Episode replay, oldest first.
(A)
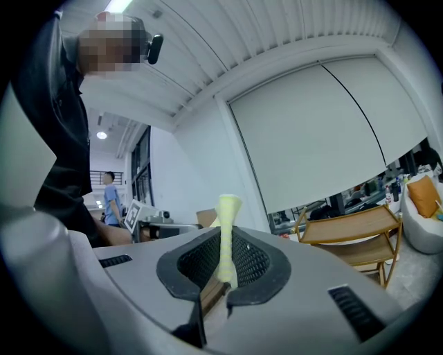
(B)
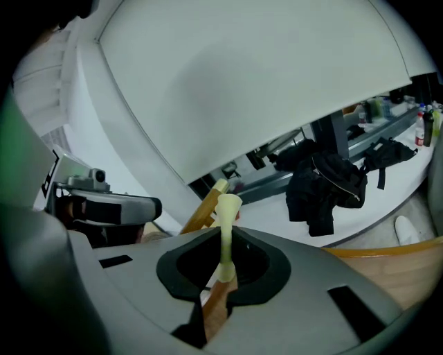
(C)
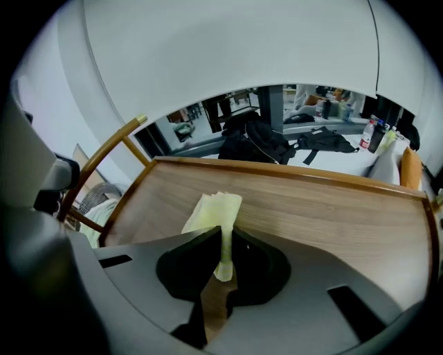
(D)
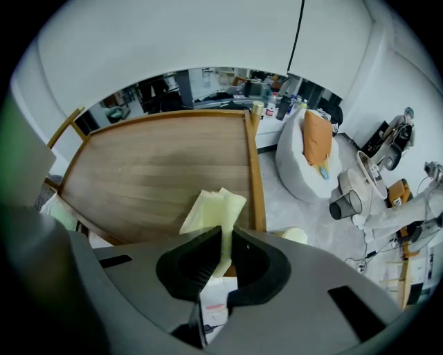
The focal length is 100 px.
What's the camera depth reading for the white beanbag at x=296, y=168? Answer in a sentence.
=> The camera's distance to the white beanbag at x=296, y=168 comes out to 0.629 m.
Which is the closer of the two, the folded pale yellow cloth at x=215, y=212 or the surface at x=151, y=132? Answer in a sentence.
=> From the camera's viewpoint, the closer of the folded pale yellow cloth at x=215, y=212 and the surface at x=151, y=132 is the folded pale yellow cloth at x=215, y=212.
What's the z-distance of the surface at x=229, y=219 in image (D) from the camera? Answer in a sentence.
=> The estimated depth of the surface at x=229, y=219 in image (D) from the camera is 0.105 m.
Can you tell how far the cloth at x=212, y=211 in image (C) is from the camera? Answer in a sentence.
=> The image puts the cloth at x=212, y=211 in image (C) at a depth of 0.122 m.
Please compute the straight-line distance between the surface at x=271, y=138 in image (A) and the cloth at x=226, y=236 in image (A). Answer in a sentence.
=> A straight line from the surface at x=271, y=138 in image (A) to the cloth at x=226, y=236 in image (A) would be 1.361 m long.
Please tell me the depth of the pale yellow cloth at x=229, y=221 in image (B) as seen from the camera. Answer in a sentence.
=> The pale yellow cloth at x=229, y=221 in image (B) is at a depth of 0.105 m.
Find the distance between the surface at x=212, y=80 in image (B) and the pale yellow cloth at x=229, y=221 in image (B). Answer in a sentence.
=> A string stretched from the surface at x=212, y=80 in image (B) to the pale yellow cloth at x=229, y=221 in image (B) would measure 0.476 m.
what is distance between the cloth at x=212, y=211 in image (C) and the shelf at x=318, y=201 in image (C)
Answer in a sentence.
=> Between the cloth at x=212, y=211 in image (C) and the shelf at x=318, y=201 in image (C), the distance is 0.124 m.
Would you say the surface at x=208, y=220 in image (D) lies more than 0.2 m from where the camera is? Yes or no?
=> No
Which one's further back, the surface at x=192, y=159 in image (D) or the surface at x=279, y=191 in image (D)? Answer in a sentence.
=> Of the pair the surface at x=192, y=159 in image (D) and the surface at x=279, y=191 in image (D), the one farther out is the surface at x=279, y=191 in image (D).
